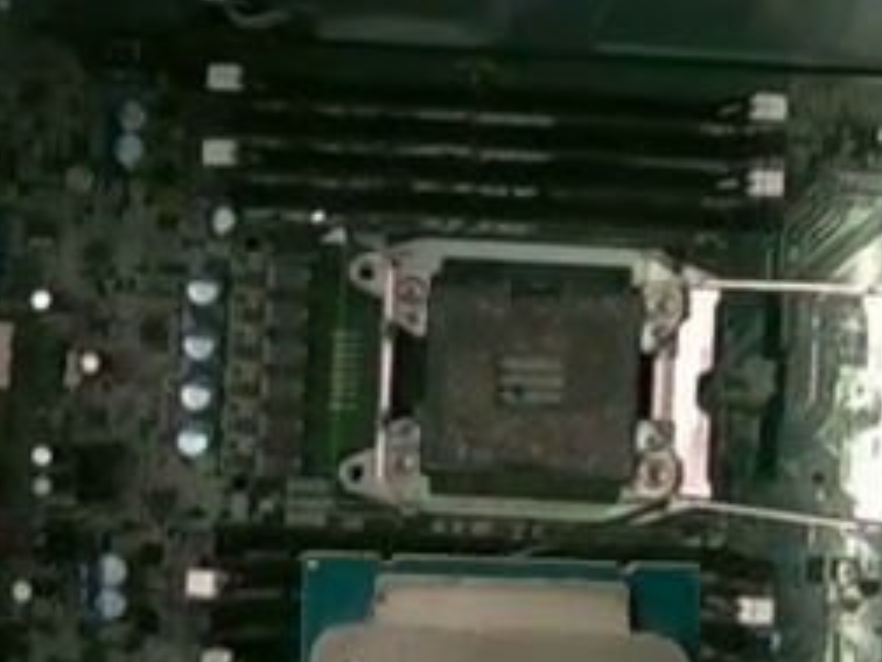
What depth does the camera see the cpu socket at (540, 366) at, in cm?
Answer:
38.6
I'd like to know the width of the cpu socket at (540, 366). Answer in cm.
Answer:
8.7
